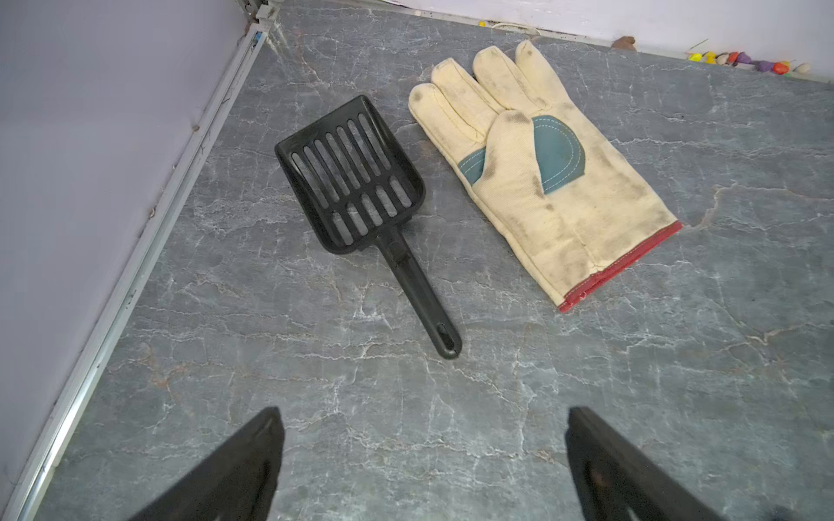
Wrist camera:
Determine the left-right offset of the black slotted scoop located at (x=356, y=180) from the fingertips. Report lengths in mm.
left by 62
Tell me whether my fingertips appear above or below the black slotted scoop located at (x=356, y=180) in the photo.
below
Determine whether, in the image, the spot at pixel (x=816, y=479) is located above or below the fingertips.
below
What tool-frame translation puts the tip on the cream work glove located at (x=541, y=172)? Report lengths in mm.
right by 111 / up by 31 / forward by 211
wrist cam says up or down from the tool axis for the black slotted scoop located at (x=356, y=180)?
up
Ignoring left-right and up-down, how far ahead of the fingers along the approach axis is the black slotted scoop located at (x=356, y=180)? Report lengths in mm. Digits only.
223
